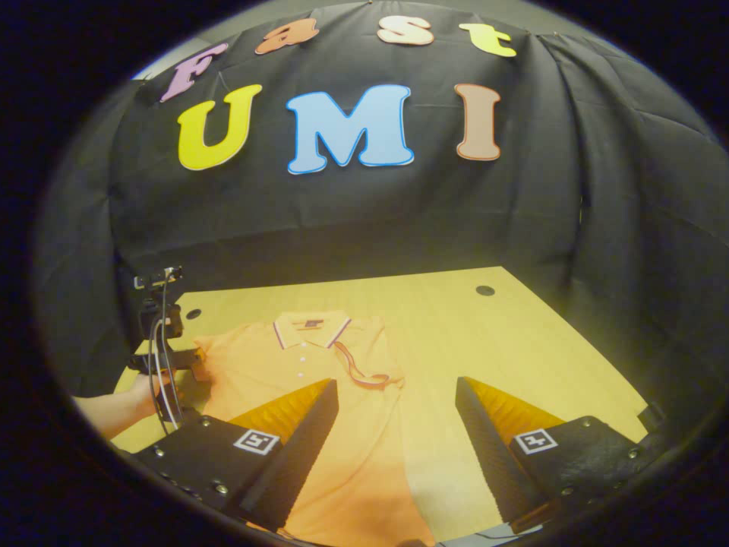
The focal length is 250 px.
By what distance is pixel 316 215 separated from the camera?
657 millimetres

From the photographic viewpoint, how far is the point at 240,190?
613 mm

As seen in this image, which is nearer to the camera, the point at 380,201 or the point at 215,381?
the point at 215,381

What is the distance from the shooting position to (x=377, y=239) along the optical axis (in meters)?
0.69

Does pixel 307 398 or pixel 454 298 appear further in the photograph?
pixel 454 298

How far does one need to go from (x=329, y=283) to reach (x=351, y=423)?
1.507 feet

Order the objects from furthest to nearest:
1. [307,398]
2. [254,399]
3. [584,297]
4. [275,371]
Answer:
[584,297]
[275,371]
[254,399]
[307,398]

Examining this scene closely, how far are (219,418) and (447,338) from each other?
0.46 meters

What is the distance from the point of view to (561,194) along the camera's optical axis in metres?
0.51

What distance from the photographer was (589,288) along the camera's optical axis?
495mm

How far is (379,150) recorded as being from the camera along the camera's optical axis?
581 millimetres

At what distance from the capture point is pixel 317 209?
65.1 cm

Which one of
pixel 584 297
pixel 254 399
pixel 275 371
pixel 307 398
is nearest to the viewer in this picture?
pixel 307 398

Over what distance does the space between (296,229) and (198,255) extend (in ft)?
1.24

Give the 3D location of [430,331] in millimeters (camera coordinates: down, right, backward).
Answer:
(135, 134, -468)

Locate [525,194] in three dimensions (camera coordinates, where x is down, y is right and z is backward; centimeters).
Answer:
(-27.9, 47.1, -57.4)

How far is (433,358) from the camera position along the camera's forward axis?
0.40 meters

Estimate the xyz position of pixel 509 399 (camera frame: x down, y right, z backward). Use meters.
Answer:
(0.075, 0.073, -0.093)

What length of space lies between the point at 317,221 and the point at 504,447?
68.0 cm

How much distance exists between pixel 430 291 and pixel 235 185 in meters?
0.66

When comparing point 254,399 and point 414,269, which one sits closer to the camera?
point 254,399

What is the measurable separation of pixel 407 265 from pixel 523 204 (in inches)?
16.79

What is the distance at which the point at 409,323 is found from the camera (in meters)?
0.50
